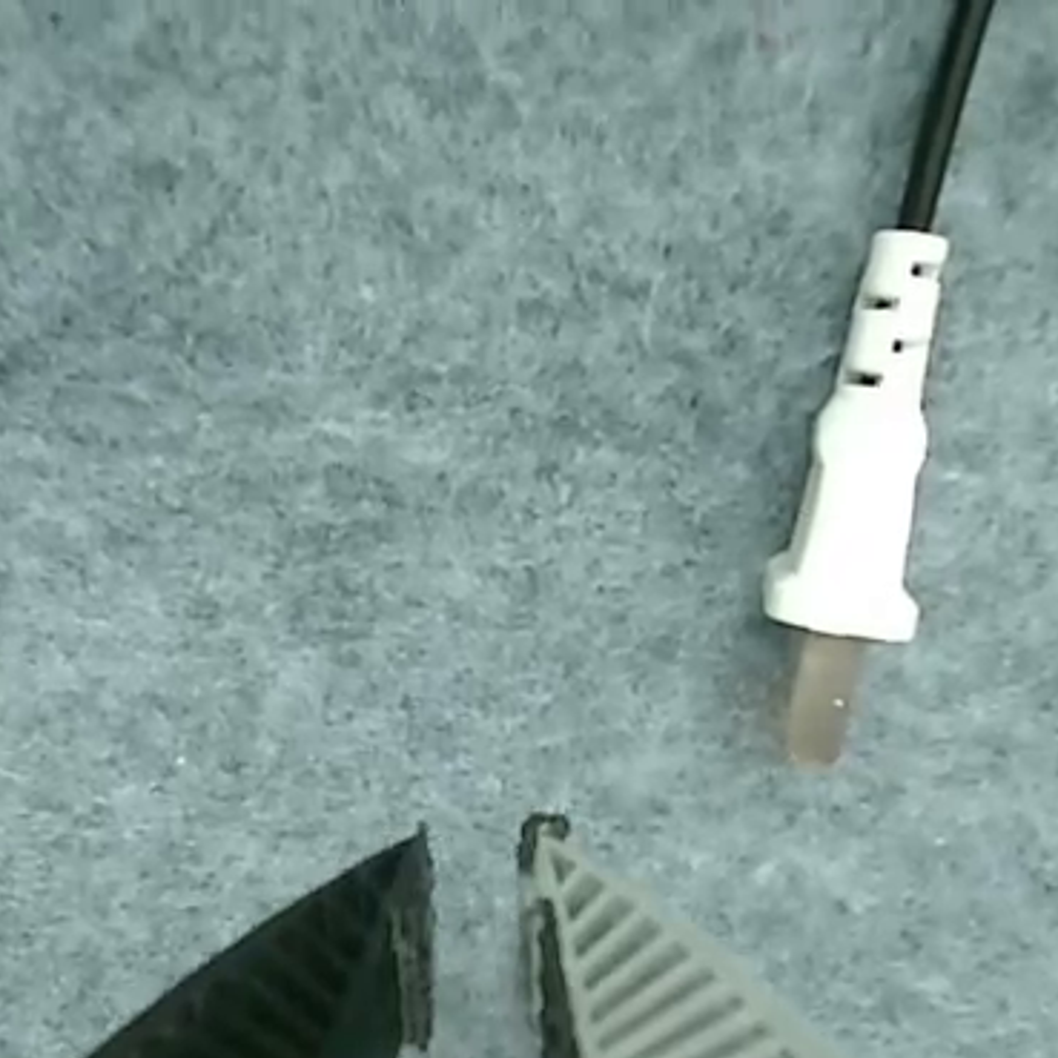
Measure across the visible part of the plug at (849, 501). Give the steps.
Physical size ≈ 5.1 cm
Edge pixels: (829, 762), (869, 248)
Size in the image = √((869 - 829)² + (762 - 248)²) = 516 px
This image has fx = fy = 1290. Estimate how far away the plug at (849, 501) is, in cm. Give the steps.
Distance from the camera = focal length · physical size / size in the image = 1290 · 5.1 / 516 = 12.7 cm
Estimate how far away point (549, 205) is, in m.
0.132
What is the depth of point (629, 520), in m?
0.144
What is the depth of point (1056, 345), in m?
0.134
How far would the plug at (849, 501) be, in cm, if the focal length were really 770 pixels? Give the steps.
Distance from the camera = focal length · physical size / size in the image = 770 · 5.1 / 516 = 7.6 cm
